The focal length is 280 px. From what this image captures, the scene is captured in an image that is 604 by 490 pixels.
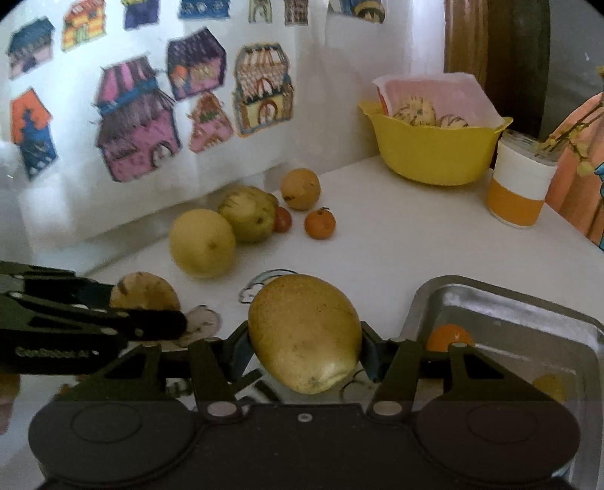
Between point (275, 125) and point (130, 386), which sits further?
point (275, 125)

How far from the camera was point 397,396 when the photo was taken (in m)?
0.060

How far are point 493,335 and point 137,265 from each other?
12.45 inches

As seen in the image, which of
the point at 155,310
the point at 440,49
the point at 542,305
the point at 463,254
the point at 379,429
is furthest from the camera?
the point at 440,49

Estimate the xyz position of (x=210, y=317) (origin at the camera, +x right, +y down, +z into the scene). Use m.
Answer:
(-0.070, 0.043, 0.198)

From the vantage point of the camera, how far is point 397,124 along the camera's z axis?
0.285 metres

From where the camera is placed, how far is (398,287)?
216 millimetres

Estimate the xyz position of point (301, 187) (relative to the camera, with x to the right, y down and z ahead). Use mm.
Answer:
(-4, -75, 286)

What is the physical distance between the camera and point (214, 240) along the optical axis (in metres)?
0.199

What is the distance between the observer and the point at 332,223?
0.855 ft

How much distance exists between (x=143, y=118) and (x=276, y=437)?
0.256 meters

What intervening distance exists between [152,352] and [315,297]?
0.068m

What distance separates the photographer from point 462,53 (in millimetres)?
309

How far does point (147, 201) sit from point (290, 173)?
0.152m

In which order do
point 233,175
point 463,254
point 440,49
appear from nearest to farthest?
1. point 463,254
2. point 233,175
3. point 440,49

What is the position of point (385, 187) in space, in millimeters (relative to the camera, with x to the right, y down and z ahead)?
(104, -95, 350)

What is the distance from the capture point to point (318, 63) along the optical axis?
290 mm

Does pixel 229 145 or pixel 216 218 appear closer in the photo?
pixel 216 218

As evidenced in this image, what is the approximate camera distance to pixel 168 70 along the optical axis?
7.14 inches

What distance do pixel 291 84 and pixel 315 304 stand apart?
0.278 metres

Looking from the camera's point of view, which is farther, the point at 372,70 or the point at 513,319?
the point at 372,70

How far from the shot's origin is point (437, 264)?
0.235 metres

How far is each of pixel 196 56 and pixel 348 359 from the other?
0.263 m
